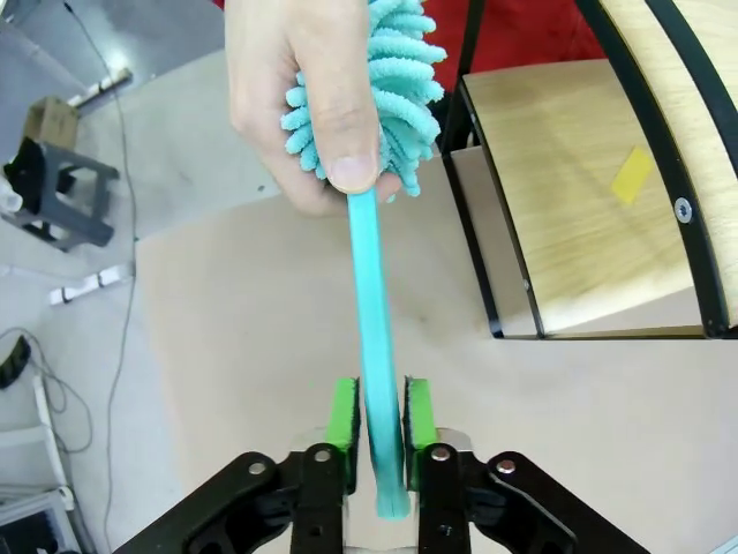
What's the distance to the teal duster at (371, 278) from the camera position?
Around 14.0 cm.
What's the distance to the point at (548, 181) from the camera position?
Around 27.2 cm.
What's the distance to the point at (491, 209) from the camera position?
Around 43.6 cm.
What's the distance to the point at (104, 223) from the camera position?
Around 137.3 cm.
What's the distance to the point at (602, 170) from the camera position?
Around 26.9 cm.
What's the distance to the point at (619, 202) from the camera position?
Around 26.6 cm.
